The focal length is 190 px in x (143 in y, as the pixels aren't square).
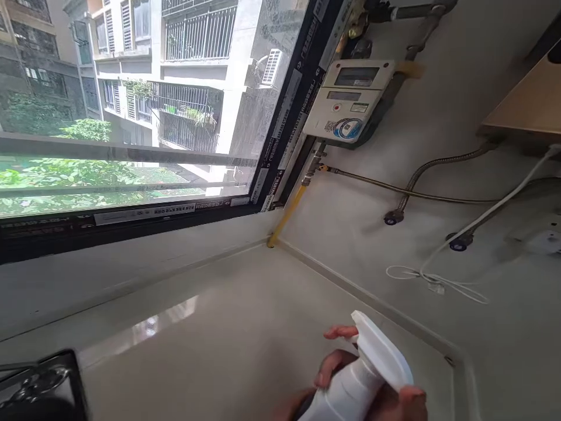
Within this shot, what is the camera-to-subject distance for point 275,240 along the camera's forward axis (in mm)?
893

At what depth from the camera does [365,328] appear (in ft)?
0.76

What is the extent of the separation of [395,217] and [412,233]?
84mm

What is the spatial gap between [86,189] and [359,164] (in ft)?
21.88

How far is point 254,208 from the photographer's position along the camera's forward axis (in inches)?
28.22

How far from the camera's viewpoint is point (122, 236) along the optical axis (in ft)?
1.40

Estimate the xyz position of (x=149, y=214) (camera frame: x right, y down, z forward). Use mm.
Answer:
(-333, 12, 472)

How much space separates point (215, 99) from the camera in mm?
4134

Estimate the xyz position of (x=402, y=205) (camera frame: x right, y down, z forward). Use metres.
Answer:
(0.343, -0.020, 0.550)

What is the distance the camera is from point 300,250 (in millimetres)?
815

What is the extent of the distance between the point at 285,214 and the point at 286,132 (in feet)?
1.39

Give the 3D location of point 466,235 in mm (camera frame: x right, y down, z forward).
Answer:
(468, 85, 496)

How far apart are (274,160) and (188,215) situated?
0.36m

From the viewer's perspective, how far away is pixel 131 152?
0.37 metres

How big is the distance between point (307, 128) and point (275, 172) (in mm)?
207

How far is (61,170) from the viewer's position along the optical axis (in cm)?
421.8

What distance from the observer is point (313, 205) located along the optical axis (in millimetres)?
761
